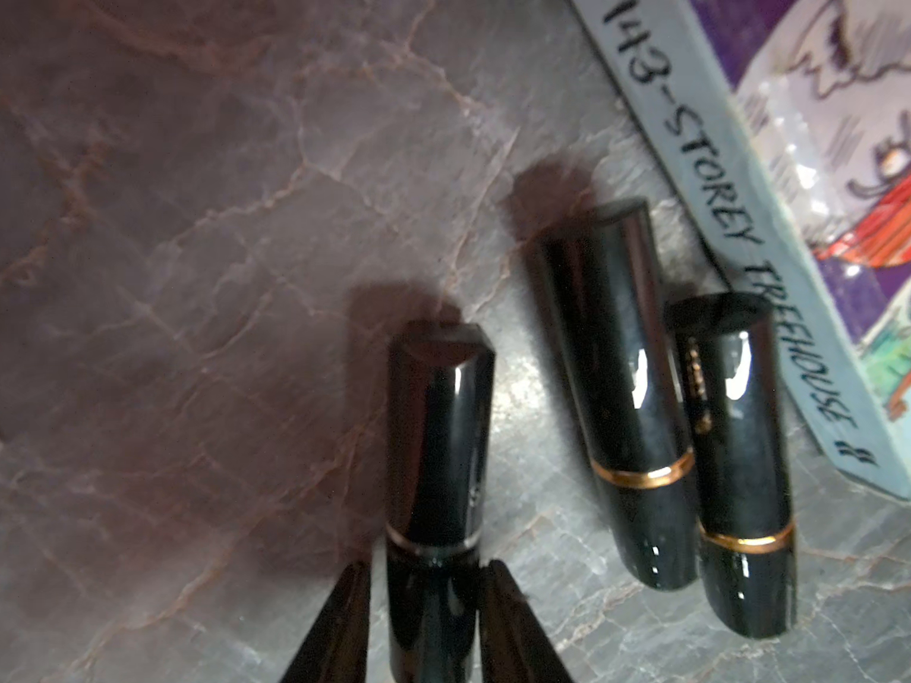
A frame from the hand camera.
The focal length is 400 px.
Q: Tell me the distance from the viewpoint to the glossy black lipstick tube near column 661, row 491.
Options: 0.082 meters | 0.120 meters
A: 0.082 meters
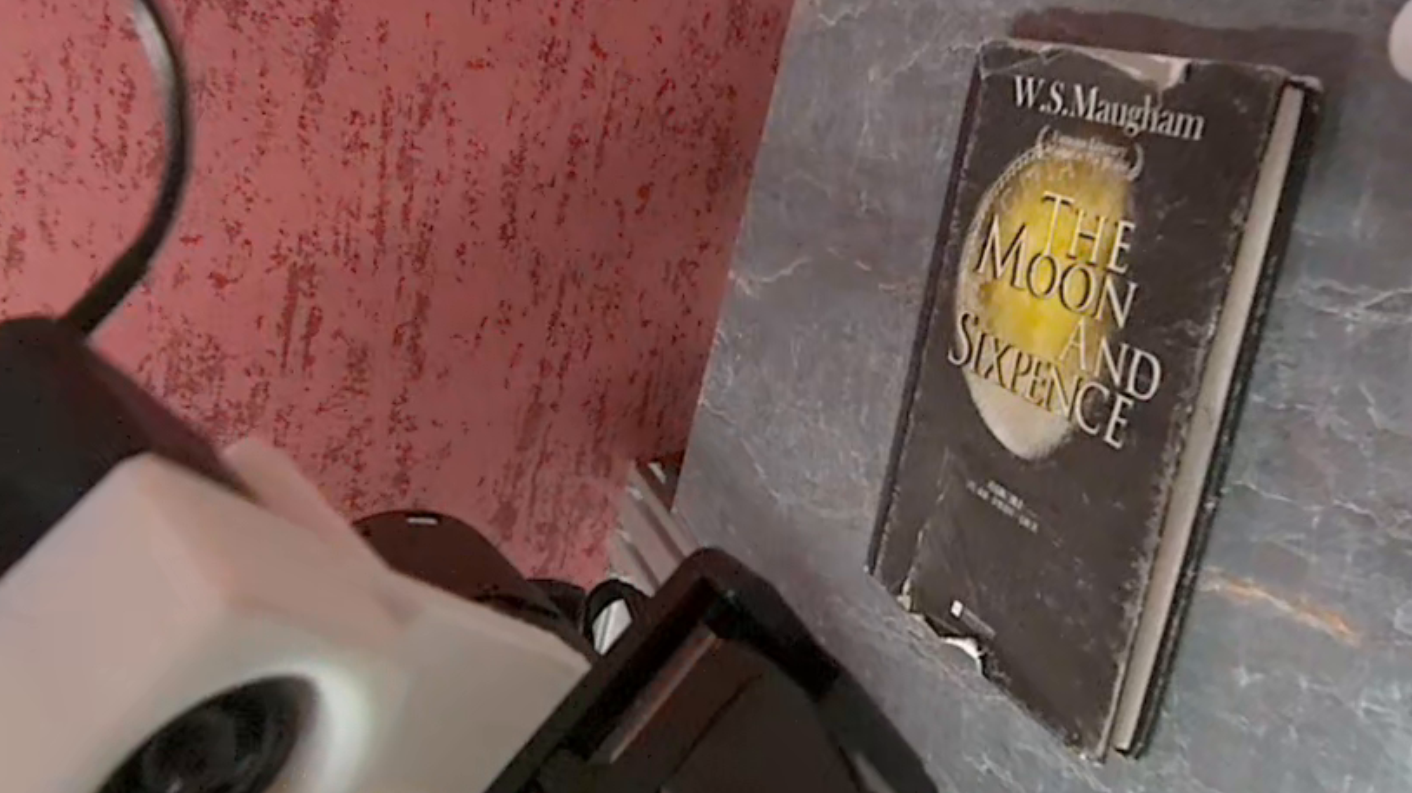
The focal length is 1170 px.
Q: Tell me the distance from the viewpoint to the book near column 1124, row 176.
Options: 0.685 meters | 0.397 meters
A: 0.397 meters
